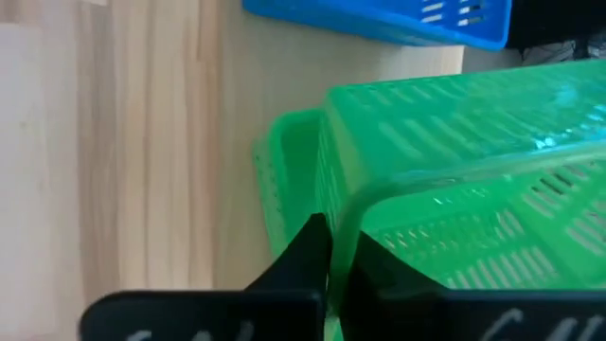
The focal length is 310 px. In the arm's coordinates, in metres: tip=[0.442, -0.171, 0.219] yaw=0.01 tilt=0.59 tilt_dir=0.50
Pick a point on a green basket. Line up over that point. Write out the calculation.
Green basket: pixel (451, 164)
Spot straight below the gripper: (259, 196)
Error right in the image ≈ -0.002 m
Error up in the image ≈ 0.025 m
Image right, in the arm's axes = (cos(yaw), sin(yaw)) = (cos(0.01), sin(0.01)) = (1.000, 0.010)
Image up, in the arm's axes = (-sin(yaw), cos(yaw)) = (-0.010, 1.000)
Move = error right × image right + error up × image up = -0.002 × (1.000, 0.010) + 0.025 × (-0.010, 1.000) = (-0.002, 0.025) m
Target = tip + move = (0.442, -0.171) + (-0.002, 0.025) = (0.440, -0.146) m
Distance to move = √((-0.002)² + 0.025²) = 0.025 m
Lined up to begin with (within 0.02 m)? 0.025 ≥ 0.02, so no
